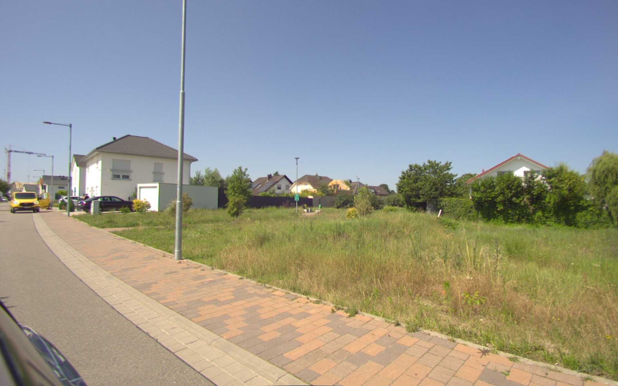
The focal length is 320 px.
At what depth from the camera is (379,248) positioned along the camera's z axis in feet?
42.4

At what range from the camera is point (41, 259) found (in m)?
7.65

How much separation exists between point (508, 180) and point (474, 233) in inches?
475

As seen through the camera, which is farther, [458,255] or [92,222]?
[92,222]

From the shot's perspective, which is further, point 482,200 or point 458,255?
point 482,200

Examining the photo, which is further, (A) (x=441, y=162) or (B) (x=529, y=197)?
(A) (x=441, y=162)

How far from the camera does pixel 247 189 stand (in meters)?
31.2

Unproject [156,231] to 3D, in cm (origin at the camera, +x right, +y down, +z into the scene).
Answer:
(-591, 156, 1287)

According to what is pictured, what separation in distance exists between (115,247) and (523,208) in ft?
118

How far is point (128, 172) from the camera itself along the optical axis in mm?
33449

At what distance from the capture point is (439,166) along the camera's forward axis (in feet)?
128

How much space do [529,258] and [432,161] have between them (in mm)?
26571

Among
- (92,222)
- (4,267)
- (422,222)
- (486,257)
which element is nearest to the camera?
(4,267)

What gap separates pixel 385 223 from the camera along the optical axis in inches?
708

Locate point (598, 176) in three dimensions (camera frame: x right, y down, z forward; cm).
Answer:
(2667, -138, 2913)

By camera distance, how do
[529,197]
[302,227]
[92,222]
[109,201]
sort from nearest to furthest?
[302,227]
[92,222]
[109,201]
[529,197]

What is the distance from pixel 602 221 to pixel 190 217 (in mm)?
35856

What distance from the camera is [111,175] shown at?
1273 inches

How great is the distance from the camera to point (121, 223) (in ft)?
53.7

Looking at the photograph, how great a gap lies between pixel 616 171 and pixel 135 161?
1769 inches

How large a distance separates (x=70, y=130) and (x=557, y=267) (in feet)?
97.8

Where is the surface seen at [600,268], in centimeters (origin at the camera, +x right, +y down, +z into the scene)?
(1199, 300, 1299)

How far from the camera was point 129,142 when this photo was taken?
120ft
